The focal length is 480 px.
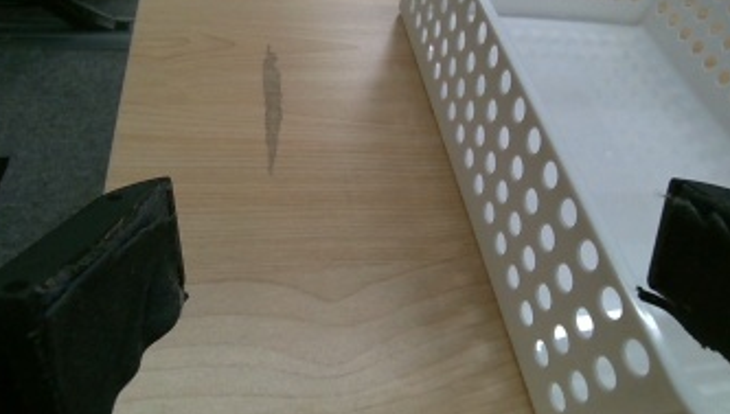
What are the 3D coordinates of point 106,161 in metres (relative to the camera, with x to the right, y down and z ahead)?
(-0.517, -0.093, 0.945)

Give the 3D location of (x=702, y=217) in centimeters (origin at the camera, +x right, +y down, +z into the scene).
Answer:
(5.5, 0.2, 7.7)

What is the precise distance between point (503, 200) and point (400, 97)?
0.338ft

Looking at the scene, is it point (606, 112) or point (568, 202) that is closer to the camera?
point (568, 202)

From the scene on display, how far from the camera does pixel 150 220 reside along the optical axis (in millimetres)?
76

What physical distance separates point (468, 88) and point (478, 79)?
0.01 m

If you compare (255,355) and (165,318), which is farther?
(255,355)

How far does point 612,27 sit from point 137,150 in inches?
13.08

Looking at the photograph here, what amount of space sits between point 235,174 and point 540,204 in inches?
5.24

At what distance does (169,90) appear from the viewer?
24.1 cm

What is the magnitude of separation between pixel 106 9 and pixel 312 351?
4.210 feet

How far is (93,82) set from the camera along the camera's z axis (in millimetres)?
1049

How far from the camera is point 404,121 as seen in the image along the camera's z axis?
0.26 metres

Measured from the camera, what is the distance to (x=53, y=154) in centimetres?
93.3

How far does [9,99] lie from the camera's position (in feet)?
3.24

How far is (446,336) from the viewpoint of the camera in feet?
0.63

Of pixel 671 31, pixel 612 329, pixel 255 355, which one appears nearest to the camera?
pixel 612 329

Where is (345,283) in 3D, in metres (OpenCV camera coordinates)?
(-0.008, 0.031, 0.198)

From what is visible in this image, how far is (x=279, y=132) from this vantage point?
237 millimetres

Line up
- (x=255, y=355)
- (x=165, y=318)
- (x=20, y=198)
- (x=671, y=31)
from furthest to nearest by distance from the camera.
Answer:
(x=20, y=198)
(x=671, y=31)
(x=255, y=355)
(x=165, y=318)

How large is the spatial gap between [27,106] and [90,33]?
254 mm

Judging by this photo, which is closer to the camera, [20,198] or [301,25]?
[301,25]

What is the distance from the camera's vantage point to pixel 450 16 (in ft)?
0.73
